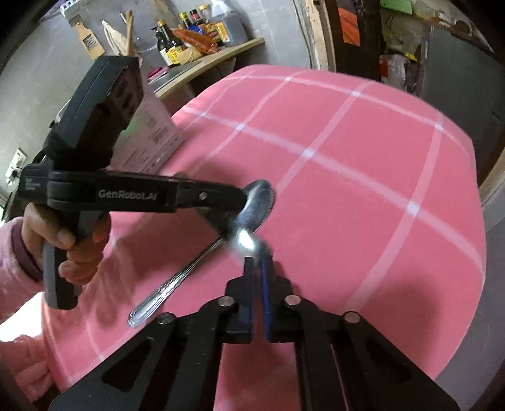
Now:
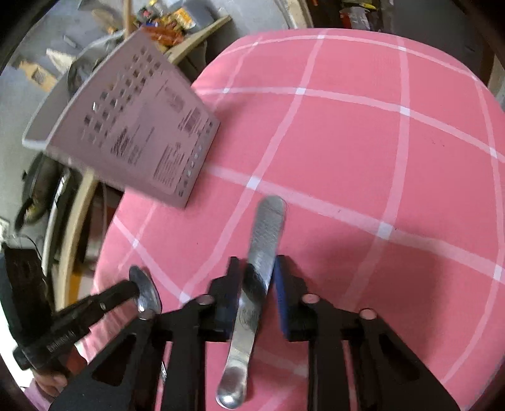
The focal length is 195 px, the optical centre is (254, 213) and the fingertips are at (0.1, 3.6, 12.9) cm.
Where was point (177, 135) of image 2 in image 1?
[146, 143]
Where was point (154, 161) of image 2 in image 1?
[124, 157]
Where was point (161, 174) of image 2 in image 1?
[128, 166]
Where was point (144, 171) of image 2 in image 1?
[116, 161]
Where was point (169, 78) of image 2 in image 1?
[149, 104]
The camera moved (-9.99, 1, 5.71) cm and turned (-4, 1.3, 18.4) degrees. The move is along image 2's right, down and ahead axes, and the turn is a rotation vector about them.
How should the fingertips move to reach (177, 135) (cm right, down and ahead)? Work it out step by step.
Same point in image 1: (146, 143)
Lens distortion: too large to triangulate
Depth ~ 13.9 cm
Right of the camera ~ -6.1 cm
Down from the camera ~ -6.2 cm
From the fingertips = (right, down, depth) - fingertips = (-6.1, -6.2, 13.9) - (0.1, 3.6, 12.9) = (-6.2, -9.8, 1.0) cm
Would the fingertips close on that exact spot? no
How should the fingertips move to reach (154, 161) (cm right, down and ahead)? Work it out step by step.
Same point in image 1: (124, 157)
Lens distortion: too large to triangulate
Depth ~ 12.7 cm
Right of the camera ~ -7.4 cm
Down from the camera ~ -3.8 cm
From the fingertips = (right, down, depth) - fingertips = (-7.4, -3.8, 12.7) - (0.1, 3.6, 12.9) = (-7.5, -7.4, -0.2) cm
Would the fingertips close on that exact spot? no
